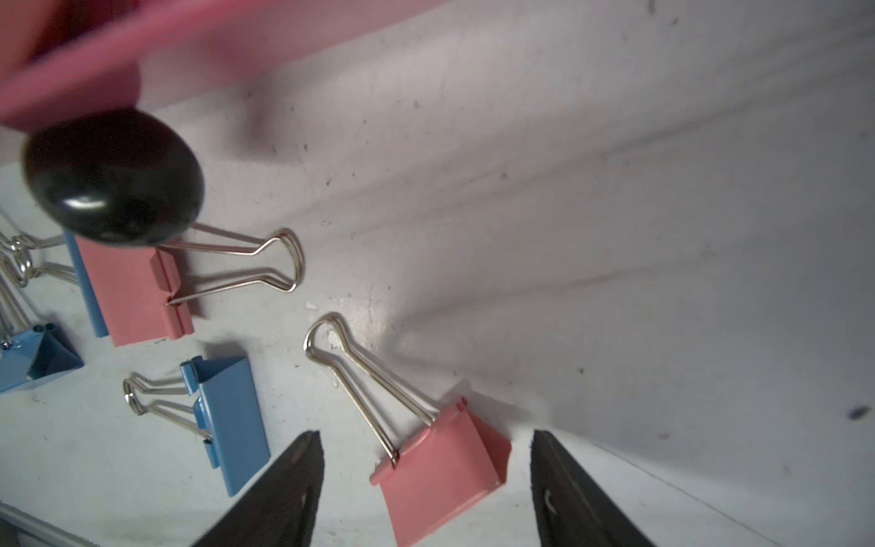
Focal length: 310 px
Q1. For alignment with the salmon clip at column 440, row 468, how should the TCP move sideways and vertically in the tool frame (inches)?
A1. 0.1 inches to the right, 0.5 inches down

